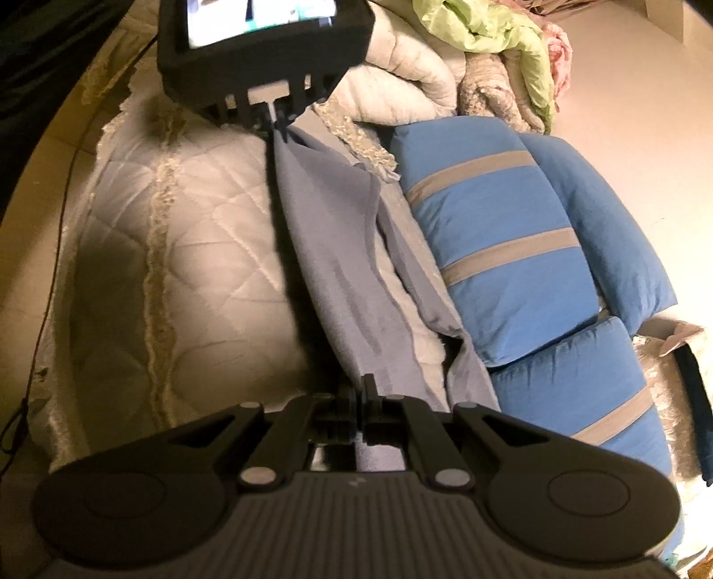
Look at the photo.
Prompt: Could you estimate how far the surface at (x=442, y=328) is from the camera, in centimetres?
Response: 38.1 cm

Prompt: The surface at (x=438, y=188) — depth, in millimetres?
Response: 661 mm

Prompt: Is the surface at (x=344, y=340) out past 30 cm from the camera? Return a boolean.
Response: False

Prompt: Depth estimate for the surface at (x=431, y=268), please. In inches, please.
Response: 23.8 in

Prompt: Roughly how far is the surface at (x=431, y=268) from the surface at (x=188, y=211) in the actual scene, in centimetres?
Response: 50.3 cm

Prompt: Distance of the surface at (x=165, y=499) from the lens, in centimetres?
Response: 4.3 cm

